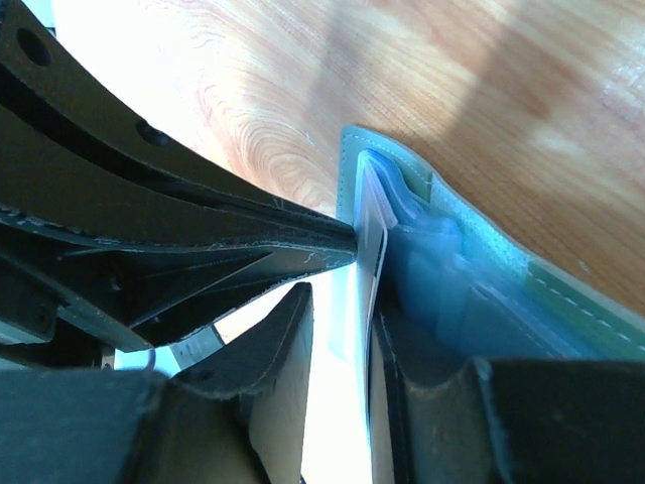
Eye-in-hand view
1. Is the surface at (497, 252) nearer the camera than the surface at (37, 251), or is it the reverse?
The surface at (37, 251)
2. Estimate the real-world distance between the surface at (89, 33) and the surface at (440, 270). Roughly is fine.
Roughly 41 cm
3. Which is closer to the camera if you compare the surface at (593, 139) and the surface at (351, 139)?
The surface at (593, 139)
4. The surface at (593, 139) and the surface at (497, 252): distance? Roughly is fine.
Roughly 4 cm
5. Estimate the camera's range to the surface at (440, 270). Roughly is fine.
Roughly 12 cm
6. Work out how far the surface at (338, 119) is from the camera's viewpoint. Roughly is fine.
Roughly 16 cm
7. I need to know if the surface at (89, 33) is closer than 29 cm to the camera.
Nope
